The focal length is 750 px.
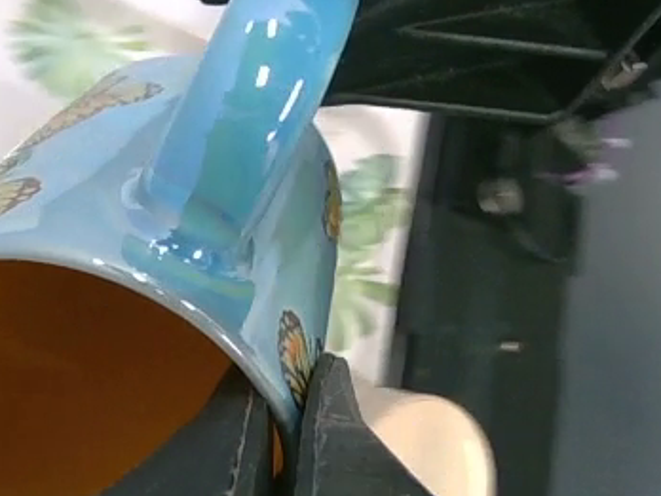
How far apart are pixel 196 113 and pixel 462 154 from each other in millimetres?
428

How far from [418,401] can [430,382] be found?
18.6 cm

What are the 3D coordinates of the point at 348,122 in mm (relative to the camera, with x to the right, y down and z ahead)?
(11, -80, 486)

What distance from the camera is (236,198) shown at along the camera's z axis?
115 mm

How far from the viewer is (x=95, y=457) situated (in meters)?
0.160

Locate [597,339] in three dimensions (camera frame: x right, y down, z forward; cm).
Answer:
(20.5, 7.0, 57.3)

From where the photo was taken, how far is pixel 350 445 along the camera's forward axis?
3.67 inches

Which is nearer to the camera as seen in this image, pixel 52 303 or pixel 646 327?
pixel 52 303

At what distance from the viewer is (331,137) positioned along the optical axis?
47.6 cm

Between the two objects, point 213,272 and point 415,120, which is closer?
point 213,272

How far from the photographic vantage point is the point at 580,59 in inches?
6.68

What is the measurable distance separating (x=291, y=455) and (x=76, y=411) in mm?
91

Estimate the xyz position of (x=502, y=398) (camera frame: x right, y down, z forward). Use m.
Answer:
(0.118, 0.104, 0.513)

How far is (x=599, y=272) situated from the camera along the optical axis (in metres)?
0.586

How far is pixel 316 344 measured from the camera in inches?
5.42

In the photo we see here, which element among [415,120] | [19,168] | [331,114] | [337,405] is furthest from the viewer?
[415,120]

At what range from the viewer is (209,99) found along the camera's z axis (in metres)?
0.111

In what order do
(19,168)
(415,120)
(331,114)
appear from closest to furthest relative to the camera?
1. (19,168)
2. (331,114)
3. (415,120)

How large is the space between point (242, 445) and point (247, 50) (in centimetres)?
5.7

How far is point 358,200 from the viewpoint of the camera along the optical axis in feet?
1.570

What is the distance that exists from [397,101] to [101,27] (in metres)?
0.287

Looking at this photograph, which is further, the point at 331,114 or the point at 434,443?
the point at 331,114

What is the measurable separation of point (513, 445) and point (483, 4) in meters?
0.412
